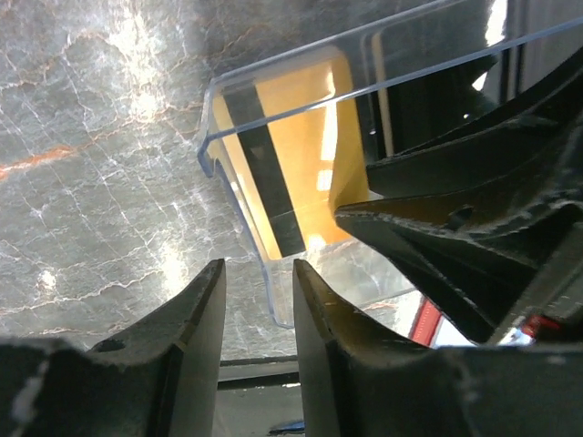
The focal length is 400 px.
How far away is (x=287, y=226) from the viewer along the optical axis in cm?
18.7

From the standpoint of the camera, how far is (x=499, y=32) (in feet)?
0.561

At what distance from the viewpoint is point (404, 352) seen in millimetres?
66

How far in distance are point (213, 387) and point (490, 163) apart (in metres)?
0.116

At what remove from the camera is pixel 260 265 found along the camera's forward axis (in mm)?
230

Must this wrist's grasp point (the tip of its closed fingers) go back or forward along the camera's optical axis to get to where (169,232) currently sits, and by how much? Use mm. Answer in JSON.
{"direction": "forward", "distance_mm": 58}

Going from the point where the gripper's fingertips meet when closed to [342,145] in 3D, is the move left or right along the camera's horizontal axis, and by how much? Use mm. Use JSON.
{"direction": "right", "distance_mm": 33}

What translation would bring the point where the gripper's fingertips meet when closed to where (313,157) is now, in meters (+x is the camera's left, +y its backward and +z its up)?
(-0.022, -0.019, 0.044)

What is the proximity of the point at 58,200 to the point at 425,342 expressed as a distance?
259 mm

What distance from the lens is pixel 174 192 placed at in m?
0.194

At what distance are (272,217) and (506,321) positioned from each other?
3.93 inches

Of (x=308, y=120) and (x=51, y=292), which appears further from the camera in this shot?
(x=51, y=292)

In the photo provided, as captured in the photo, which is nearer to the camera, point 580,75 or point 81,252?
point 580,75

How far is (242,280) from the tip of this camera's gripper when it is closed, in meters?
0.090

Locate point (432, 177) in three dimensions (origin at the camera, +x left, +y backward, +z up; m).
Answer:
(-0.056, -0.161, 0.016)

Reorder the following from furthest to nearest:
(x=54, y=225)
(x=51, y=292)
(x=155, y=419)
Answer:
1. (x=51, y=292)
2. (x=54, y=225)
3. (x=155, y=419)

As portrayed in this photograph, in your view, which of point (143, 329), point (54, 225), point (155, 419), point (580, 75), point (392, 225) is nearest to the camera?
point (155, 419)

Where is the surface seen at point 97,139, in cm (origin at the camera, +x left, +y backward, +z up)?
(8.7, -17.1, 3.5)

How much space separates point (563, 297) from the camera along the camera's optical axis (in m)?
0.103

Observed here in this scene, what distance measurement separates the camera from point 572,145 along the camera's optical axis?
0.244ft

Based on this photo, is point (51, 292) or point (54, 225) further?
point (51, 292)

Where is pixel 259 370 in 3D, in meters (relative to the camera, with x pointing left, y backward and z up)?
(0.025, -0.293, -0.114)

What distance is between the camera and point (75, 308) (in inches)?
8.96

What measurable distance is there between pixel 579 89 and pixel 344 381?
100 millimetres

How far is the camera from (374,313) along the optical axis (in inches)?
10.77

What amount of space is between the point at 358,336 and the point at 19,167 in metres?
0.173
